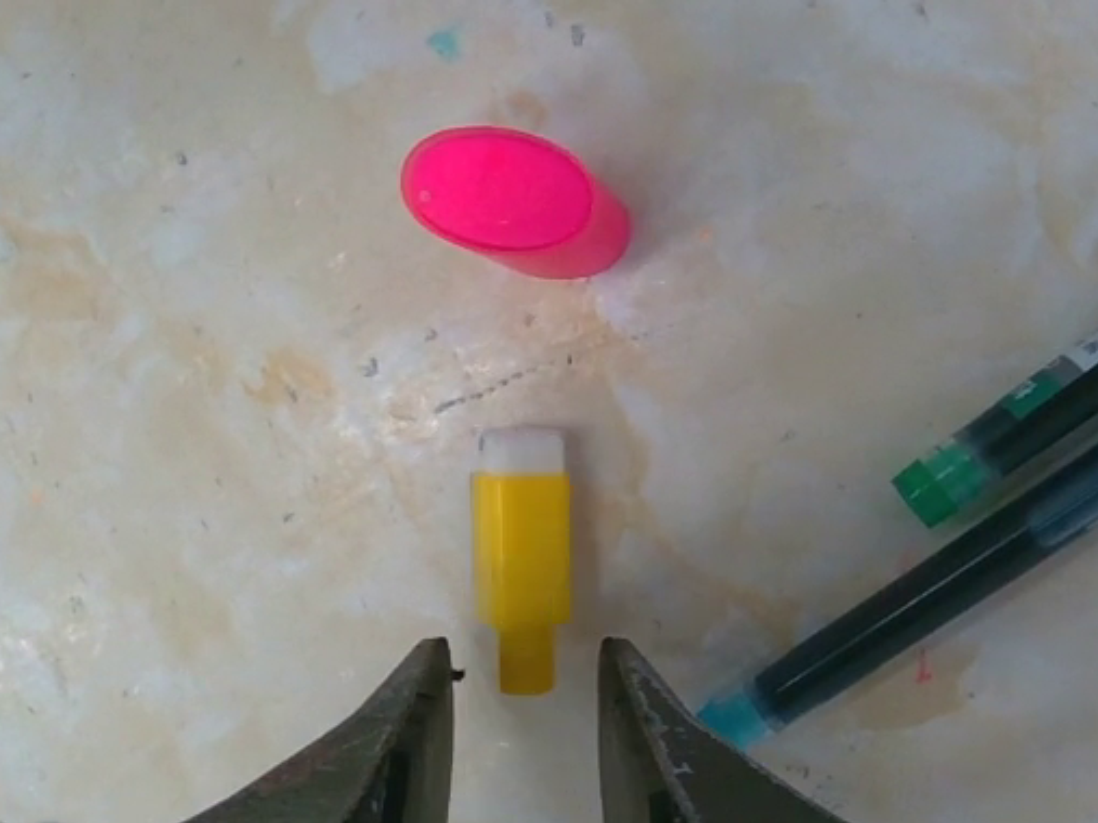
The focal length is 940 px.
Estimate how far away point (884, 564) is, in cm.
14.6
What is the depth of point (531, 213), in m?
0.117
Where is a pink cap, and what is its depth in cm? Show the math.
Location: (497, 189)
Edges: (493, 258), (544, 138)
Span in the image = √((544 − 493)² + (258 − 138)²) = 130 px
True span ≈ 1.6 cm
Distance from the camera = focal length × true span ÷ span in the image = 940 × 1.6 ÷ 130 = 11.6 cm
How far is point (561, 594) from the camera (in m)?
0.149
